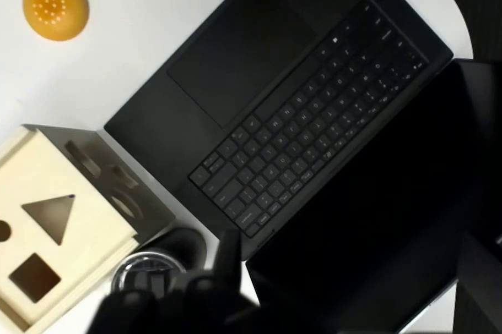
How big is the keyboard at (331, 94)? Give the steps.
Real size ≈ 28.3 cm
Opposite edges: (220, 208), (397, 29)
Size in the image = √((397 − 220)² + (208 − 29)²) = 252 px
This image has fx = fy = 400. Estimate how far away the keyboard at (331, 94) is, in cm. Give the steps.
Distance = focal length × real size ÷ size in the image = 400 × 28.3 ÷ 252 = 44.9 cm
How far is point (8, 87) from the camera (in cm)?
46.3
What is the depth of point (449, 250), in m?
0.267
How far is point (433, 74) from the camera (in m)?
0.460
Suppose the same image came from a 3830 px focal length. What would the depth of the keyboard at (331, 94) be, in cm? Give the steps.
Distance = focal length × real size ÷ size in the image = 3830 × 28.3 ÷ 252 = 430.1 cm
